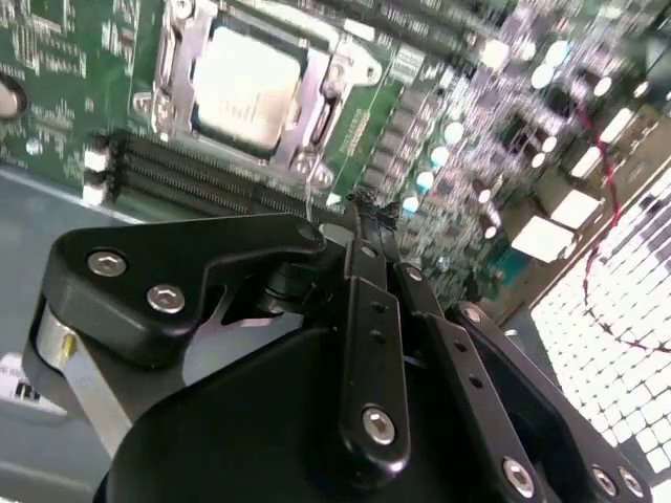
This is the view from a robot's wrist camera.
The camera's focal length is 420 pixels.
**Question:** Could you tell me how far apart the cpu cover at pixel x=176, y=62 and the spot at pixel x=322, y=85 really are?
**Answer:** ~6.4 cm

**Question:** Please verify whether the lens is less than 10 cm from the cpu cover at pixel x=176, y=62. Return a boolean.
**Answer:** false

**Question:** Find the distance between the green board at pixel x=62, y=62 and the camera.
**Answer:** ~19.0 cm

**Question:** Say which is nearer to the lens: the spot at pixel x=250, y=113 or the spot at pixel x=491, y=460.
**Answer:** the spot at pixel x=491, y=460

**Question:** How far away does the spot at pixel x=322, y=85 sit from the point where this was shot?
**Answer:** ~18.2 cm

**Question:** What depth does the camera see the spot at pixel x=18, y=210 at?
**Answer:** ~20.5 cm

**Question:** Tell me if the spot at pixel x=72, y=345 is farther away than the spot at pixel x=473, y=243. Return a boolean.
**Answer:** false

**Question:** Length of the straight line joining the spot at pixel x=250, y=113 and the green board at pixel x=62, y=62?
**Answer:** ~9.1 cm

